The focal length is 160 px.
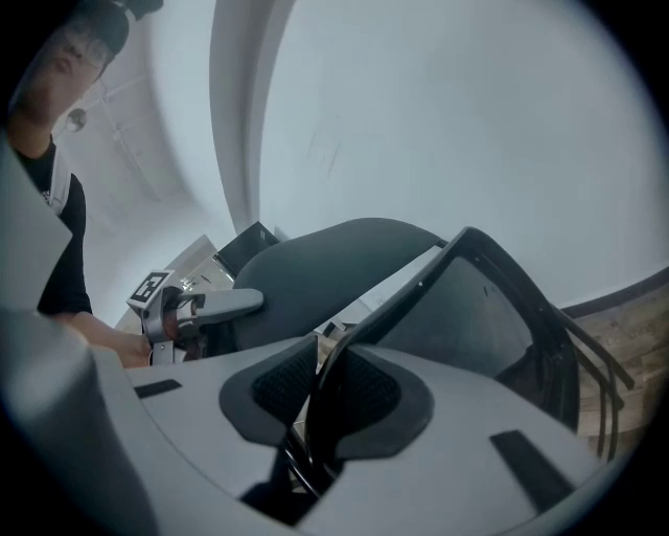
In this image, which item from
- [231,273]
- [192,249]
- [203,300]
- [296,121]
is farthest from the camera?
[192,249]

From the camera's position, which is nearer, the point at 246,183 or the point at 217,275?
the point at 246,183

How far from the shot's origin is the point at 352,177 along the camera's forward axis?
0.486 metres

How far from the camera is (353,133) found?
0.374m

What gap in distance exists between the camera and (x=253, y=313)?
0.165 metres

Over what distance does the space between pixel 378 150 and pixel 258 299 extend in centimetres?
46.6

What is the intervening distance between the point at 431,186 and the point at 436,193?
0.88 inches

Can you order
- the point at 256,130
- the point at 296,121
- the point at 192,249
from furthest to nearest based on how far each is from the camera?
the point at 192,249, the point at 256,130, the point at 296,121

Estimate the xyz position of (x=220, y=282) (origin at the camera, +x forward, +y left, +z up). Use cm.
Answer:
(383.7, 312.5, -46.8)

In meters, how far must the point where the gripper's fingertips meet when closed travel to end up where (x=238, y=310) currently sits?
0.106

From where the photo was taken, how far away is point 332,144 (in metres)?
0.438

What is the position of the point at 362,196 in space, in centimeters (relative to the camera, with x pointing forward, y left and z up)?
(51.5, -10.3, 23.9)

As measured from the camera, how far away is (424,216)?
1.395 feet

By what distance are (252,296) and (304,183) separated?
610 mm

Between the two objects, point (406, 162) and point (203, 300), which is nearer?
point (203, 300)

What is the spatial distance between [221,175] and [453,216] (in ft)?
3.531

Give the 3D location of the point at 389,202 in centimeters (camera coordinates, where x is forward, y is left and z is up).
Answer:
(47.0, -18.3, 20.1)

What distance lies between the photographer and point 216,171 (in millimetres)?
681

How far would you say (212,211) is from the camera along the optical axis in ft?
4.528

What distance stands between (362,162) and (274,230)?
0.909 m

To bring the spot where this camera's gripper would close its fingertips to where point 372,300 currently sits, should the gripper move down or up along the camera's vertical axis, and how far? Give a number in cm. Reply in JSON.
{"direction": "down", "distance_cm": 17.4}

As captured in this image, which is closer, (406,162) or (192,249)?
(406,162)

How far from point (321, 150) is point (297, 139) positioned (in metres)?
0.118

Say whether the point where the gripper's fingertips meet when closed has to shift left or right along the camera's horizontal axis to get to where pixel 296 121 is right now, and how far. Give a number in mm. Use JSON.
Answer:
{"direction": "left", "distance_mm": 120}

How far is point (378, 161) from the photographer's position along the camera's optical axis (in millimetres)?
397

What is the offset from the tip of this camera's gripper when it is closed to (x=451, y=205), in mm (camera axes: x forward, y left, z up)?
(247, -328, 215)

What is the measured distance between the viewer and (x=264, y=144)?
589 millimetres
